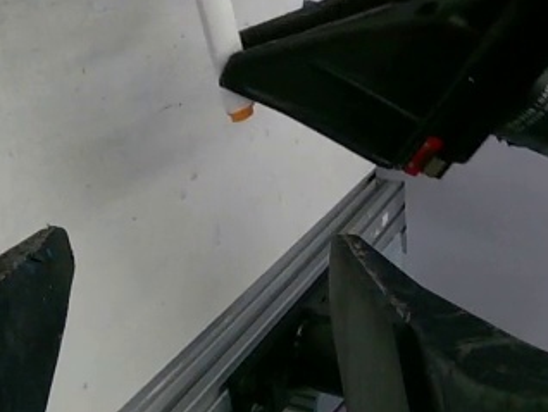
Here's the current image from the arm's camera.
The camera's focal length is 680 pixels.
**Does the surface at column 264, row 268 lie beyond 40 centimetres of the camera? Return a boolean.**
true

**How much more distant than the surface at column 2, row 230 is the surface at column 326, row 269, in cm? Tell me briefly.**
33.9 centimetres behind.

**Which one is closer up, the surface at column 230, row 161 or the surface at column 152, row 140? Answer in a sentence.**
The surface at column 152, row 140 is closest.

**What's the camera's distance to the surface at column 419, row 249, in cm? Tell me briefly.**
83.9 centimetres or so.

